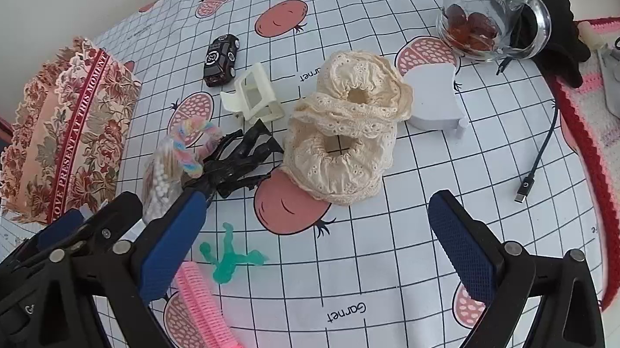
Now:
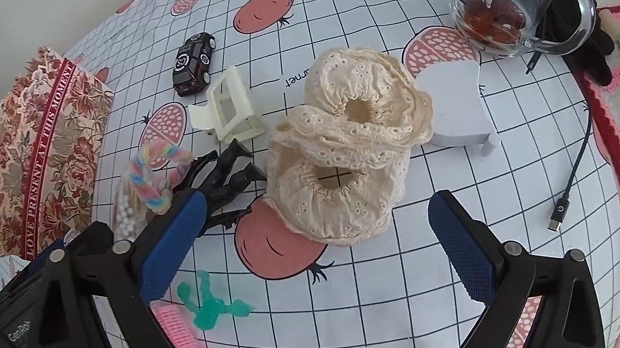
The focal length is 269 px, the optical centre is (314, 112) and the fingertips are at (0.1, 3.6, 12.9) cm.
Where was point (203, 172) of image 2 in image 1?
[230, 147]
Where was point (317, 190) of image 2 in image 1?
[324, 157]
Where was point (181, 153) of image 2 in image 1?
[214, 129]
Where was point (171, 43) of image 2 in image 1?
[198, 42]
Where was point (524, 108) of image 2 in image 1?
[495, 103]
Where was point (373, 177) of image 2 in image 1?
[367, 147]
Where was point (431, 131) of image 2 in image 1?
[411, 112]
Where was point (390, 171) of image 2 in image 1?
[380, 142]
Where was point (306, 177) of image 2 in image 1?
[317, 147]
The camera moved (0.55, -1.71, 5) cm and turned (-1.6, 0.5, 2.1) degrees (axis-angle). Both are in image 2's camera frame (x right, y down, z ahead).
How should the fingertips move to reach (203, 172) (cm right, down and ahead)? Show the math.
Match in image 1: (230, 147)
Lens distortion: too large to triangulate
Depth ≈ 19.0 cm
Right of the camera ≈ -8.5 cm
Down from the camera ≈ 4.6 cm
From the fingertips = (right, down, depth) - fingertips = (-8.5, 4.6, 19.0) - (0.1, 3.6, 12.9) = (-8.6, 1.0, 6.1) cm
Between the fingers? no
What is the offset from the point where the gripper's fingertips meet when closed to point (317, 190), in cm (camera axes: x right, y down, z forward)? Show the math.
Match in image 1: (324, 157)
Lens distortion: small
Without the rotation = (324, 157) rotated by (1.6, -0.5, -2.1) degrees = (323, 149)
Parallax in y = 149 - 190 = -41 px
Pixels from centre = 149 - 112 = 37 px
Depth = (focal length * move down - pixels from centre * move ahead) / parallax = (269 * (-1.71) - 37 * 5) / (-41) = (-459.99 - 185) / (-41) = -644.99 / (-41) = 15.7 cm
Right of the camera = (x - centre x) * depth / focal length = (317 - 314) * 15.7 / 269 = 0.2 cm
Down from the camera = (y - centre y) * depth / focal length = (190 - 112) * 15.7 / 269 = 4.6 cm
From the fingertips = (right, down, depth) - fingertips = (0.2, 4.6, 15.7) - (0.1, 3.6, 12.9) = (0.1, 1.0, 2.8) cm
Between the fingers? no
